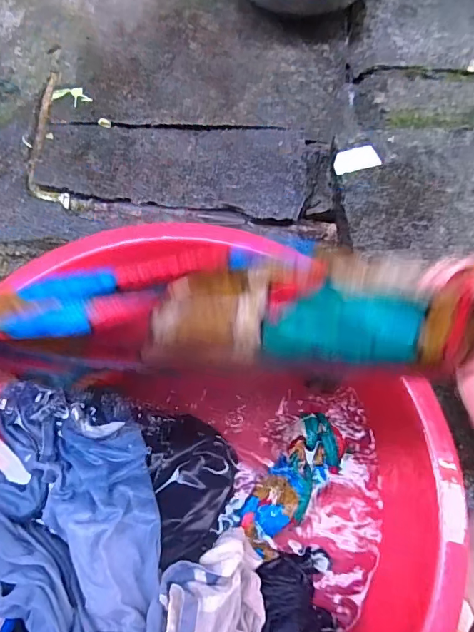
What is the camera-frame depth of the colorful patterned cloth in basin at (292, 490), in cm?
60.7
